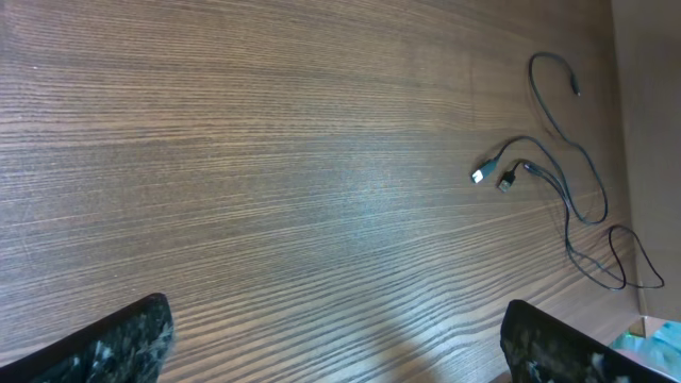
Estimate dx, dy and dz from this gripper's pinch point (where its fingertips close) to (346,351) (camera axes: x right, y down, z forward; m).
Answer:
(0.006, 0.118, 0.233)

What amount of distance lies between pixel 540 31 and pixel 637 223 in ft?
1.534

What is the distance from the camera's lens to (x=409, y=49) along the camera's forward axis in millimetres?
388

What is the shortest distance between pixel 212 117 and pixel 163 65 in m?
0.050

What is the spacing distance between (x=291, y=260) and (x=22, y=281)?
6.97 inches

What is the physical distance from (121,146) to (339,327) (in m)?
0.236

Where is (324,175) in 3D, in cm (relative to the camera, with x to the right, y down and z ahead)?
(-1.6, -1.6, 32.2)

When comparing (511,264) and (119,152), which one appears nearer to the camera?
(119,152)

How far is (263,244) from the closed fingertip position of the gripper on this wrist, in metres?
0.204

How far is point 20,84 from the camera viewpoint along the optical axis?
211 millimetres

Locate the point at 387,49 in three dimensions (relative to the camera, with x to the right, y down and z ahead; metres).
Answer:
(0.050, -0.154, 0.370)

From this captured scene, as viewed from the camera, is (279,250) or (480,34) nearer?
(279,250)

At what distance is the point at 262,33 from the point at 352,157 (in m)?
0.138

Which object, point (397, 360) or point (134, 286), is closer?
point (134, 286)

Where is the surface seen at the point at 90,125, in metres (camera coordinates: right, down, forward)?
(-0.168, -0.045, 0.229)

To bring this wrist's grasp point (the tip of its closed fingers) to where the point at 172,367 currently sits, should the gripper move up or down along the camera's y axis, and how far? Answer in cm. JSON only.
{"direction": "down", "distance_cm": 9.4}

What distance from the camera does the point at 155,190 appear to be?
0.814 ft

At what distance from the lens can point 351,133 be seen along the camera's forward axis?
34.1 cm

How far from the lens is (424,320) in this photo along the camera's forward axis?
383mm

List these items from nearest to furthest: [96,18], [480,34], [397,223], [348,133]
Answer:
[96,18] → [348,133] → [397,223] → [480,34]

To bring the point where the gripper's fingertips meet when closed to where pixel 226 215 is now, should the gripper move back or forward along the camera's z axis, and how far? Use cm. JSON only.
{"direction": "forward", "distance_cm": 17.9}

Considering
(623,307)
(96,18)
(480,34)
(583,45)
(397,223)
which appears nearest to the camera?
(96,18)

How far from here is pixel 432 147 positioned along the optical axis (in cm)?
40.1

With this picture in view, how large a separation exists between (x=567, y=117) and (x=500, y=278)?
12.44 inches

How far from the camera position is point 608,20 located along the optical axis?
0.682 metres

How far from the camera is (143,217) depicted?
9.56 inches

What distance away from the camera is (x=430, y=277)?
1.283 feet
